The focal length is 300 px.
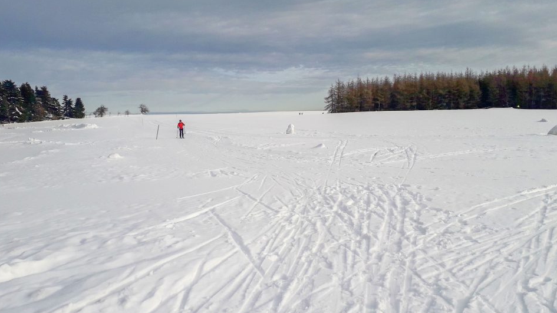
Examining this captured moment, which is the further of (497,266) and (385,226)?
(385,226)

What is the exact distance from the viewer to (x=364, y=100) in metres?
77.1

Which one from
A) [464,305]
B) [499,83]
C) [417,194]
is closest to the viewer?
[464,305]

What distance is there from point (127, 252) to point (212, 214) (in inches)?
83.6

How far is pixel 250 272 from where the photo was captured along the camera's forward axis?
4027 millimetres

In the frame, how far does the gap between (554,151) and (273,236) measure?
1461cm

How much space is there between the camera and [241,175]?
10.8 metres

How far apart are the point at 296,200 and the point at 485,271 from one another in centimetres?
424

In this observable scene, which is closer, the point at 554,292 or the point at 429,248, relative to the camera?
the point at 554,292

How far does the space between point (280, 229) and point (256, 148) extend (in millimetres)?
13045

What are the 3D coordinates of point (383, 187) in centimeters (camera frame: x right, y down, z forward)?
(298, 87, 852)

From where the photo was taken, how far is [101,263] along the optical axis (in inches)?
169

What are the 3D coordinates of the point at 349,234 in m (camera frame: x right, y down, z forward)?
(1.24, 1.37, 5.23)

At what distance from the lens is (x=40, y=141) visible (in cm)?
2416

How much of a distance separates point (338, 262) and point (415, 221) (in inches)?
91.2

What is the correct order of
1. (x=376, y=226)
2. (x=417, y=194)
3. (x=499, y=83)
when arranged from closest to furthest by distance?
1. (x=376, y=226)
2. (x=417, y=194)
3. (x=499, y=83)

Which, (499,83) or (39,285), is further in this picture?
(499,83)

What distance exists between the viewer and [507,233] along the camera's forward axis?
16.5ft

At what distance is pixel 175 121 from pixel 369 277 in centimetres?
6354

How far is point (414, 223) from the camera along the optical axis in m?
5.67

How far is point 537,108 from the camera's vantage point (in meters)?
61.9

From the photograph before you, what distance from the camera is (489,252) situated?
4426mm

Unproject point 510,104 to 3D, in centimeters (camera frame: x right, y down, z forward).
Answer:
(5115, -1144, 6642)
